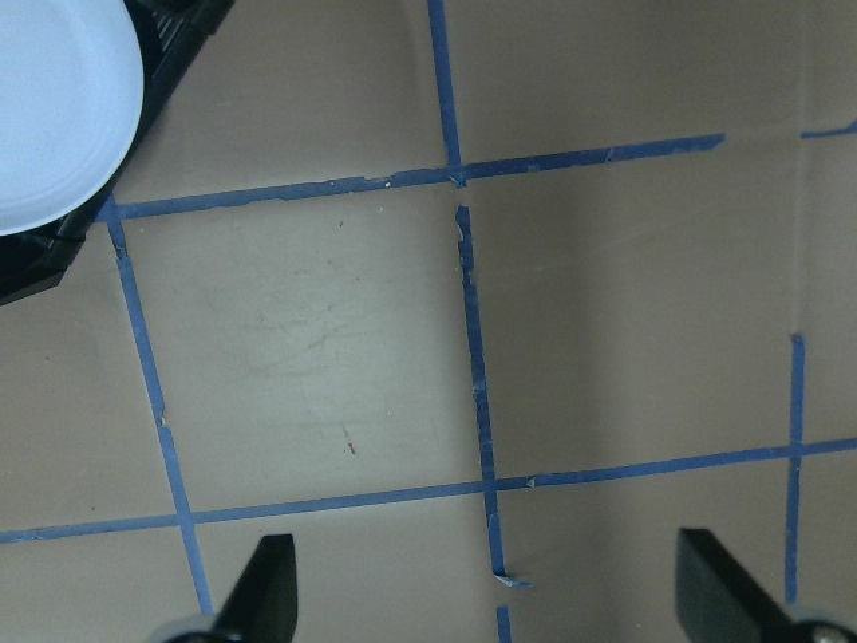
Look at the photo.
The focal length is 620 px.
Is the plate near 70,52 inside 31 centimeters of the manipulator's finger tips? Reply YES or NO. NO
